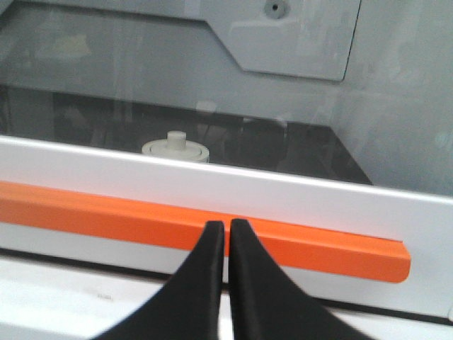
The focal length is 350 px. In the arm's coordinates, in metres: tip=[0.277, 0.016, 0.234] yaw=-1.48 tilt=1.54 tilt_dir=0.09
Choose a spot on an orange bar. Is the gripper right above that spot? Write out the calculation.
Orange bar: at (304, 247)
Where the gripper would land: below the image
Gap right in the image ≈ 0.066 m
Gap up in the image ≈ 0.106 m
Image right, in the arm's axes = (cos(yaw), sin(yaw)) = (cos(-1.48), sin(-1.48)) = (0.091, -0.996)
Image up, in the arm's axes = (-sin(yaw), cos(yaw)) = (0.996, 0.091)
Move = gap right * image right + gap up * image up = 0.066 * (0.091, -0.996) + 0.106 * (0.996, 0.091) = (0.112, -0.056) m
Target = tip + move = (0.277, 0.016) + (0.112, -0.056) = (0.389, -0.040) m
Distance to move = sqrt(0.112^2 + (-0.056)^2) = 0.125 m
Lined up (within 0.02 m)? 0.125 >= 0.02, so no
